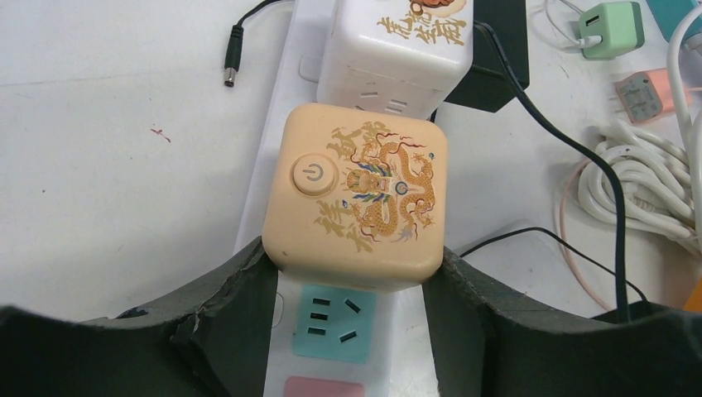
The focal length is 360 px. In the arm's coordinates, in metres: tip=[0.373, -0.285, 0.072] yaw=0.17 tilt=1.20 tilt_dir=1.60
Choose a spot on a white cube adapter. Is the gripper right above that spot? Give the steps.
White cube adapter: at (397, 50)
Spot straight below the gripper: (352, 245)
Gap right in the picture: about 0.005 m
Gap up in the picture: about 0.072 m
Picture right, in the arm's axes = (cos(yaw), sin(yaw)) = (cos(0.17), sin(0.17)) = (0.986, 0.169)
Picture up, in the arm's axes = (-sin(yaw), cos(yaw)) = (-0.169, 0.986)
Move = gap right * picture right + gap up * picture up = 0.005 * (0.986, 0.169) + 0.072 * (-0.169, 0.986) = (-0.007, 0.072) m
Target = tip + move = (0.373, -0.285) + (-0.007, 0.072) = (0.366, -0.213) m
Distance to move = sqrt((-0.007)^2 + 0.072^2) = 0.072 m
Lined up (within 0.02 m)? 0.072 >= 0.02, so no
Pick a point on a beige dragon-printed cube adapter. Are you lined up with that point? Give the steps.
Beige dragon-printed cube adapter: at (360, 194)
Spot straight below the gripper: (352, 245)
Gap right in the picture: about -0.012 m (measured in the arm's xy plane; from this camera angle, the point appears right of the landing spot)
Gap up in the picture: about 0.009 m
Picture right, in the arm's axes = (cos(yaw), sin(yaw)) = (cos(0.17), sin(0.17)) = (0.986, 0.169)
Picture up, in the arm's axes = (-sin(yaw), cos(yaw)) = (-0.169, 0.986)
Move = gap right * picture right + gap up * picture up = -0.012 * (0.986, 0.169) + 0.009 * (-0.169, 0.986) = (-0.013, 0.007) m
Target = tip + move = (0.373, -0.285) + (-0.013, 0.007) = (0.360, -0.278) m
Distance to move = sqrt((-0.013)^2 + 0.007^2) = 0.015 m
Lined up (within 0.02 m)? 0.015 < 0.02, so yes
